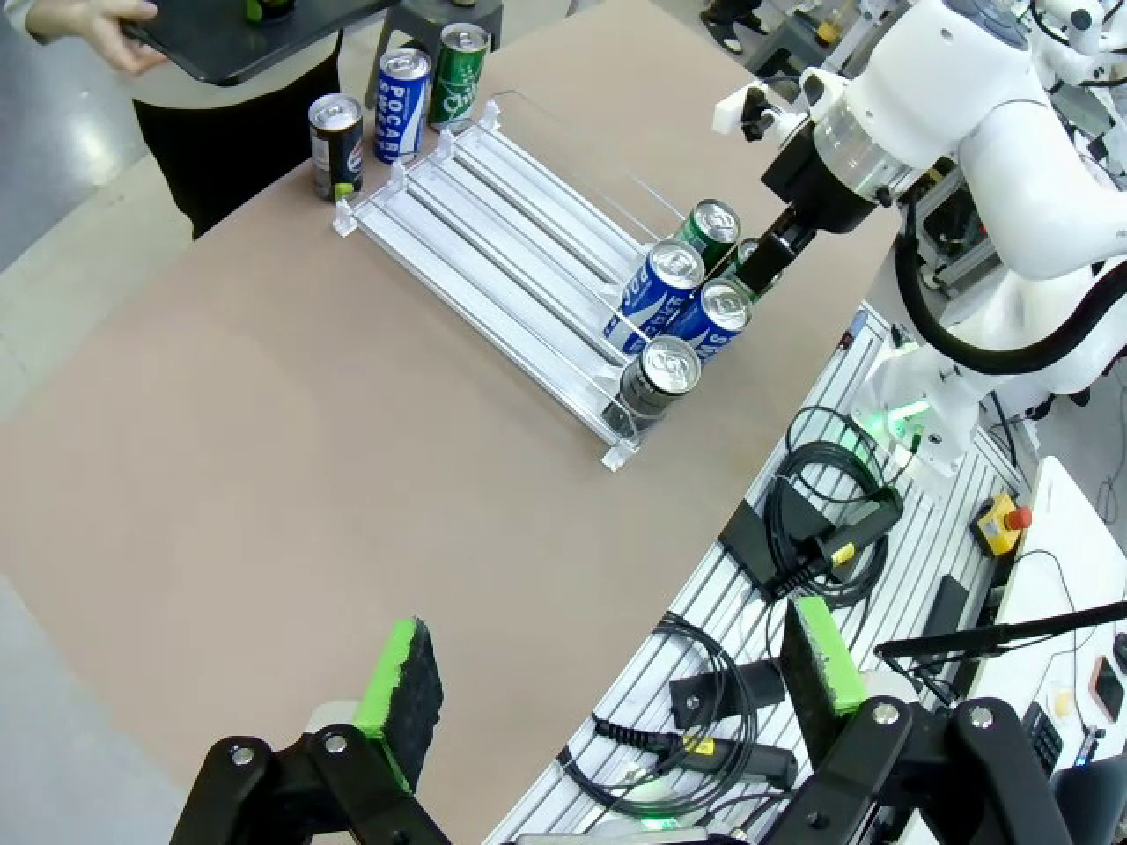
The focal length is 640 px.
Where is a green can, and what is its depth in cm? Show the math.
Position in the image: (710, 229)
Endpoints: (687, 216), (730, 250)
Apparent size = sqrt((730 - 687)^2 + (250 - 216)^2) = 55 px
True size: about 5.1 cm
Depth = focal length * true size / apparent size = 640 * 5.1 / 55 = 59.3 cm
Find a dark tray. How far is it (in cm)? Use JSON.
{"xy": [205, 36], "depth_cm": 45.0}
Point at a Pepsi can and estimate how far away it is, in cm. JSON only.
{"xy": [405, 69], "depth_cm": 54.1}
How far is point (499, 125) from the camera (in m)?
0.71
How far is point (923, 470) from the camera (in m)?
0.88
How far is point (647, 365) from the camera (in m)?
0.51
